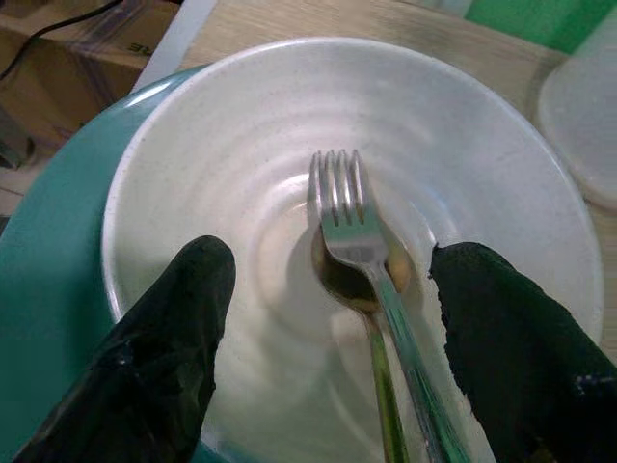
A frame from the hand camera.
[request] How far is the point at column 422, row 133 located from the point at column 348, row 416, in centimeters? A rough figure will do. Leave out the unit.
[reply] 11
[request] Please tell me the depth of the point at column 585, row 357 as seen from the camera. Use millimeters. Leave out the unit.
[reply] 60
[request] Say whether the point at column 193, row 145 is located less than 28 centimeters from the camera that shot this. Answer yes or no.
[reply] Yes
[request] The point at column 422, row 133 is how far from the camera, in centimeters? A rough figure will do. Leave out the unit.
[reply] 16
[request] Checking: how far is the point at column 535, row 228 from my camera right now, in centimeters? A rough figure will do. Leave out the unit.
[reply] 13
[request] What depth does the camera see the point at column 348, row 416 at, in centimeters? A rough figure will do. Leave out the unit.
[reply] 12
